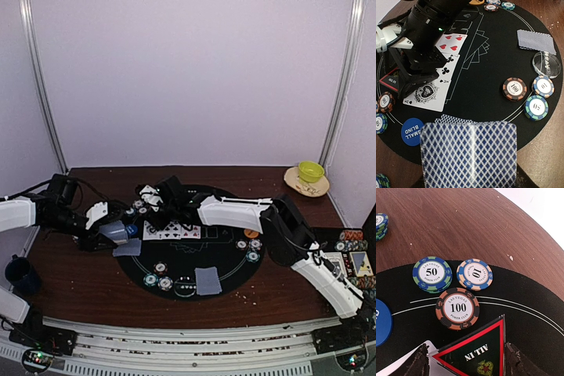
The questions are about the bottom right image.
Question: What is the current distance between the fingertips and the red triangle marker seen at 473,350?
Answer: 0.8 cm.

